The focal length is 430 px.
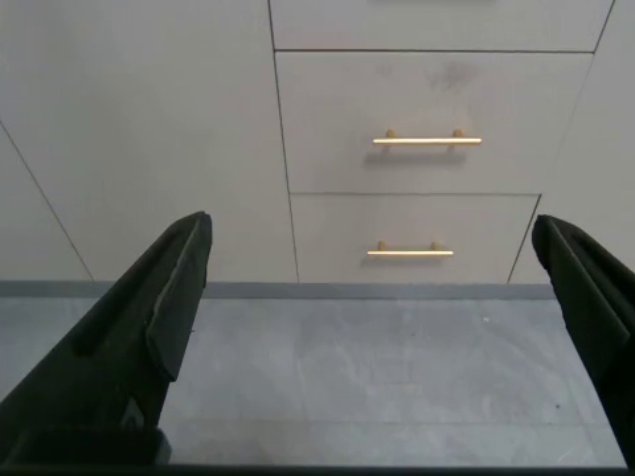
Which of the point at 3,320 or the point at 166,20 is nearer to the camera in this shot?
the point at 166,20

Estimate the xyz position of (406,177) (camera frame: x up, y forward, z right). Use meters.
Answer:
(0.094, 0.666, 0.139)

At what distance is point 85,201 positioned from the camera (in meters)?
0.730

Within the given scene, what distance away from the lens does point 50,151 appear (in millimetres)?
661

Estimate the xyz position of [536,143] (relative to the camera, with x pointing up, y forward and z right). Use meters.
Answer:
(0.138, 0.610, 0.320)

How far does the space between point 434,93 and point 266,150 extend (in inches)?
9.95

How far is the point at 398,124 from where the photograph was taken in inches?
23.71

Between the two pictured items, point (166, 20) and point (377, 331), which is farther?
point (377, 331)

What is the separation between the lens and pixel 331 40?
0.527 metres

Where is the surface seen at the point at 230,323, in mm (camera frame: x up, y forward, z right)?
(-169, 867, -170)

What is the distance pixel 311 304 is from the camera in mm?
882

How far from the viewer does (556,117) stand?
1.905 ft

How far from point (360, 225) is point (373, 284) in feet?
0.609

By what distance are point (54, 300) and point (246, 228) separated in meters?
0.467

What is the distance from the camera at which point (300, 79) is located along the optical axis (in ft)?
1.861

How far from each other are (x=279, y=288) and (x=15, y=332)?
20.93 inches

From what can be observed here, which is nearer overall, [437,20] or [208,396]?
[437,20]

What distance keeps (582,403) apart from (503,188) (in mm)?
389

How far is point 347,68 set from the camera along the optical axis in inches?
21.71

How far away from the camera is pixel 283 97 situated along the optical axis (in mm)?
585

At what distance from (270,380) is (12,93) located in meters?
0.581
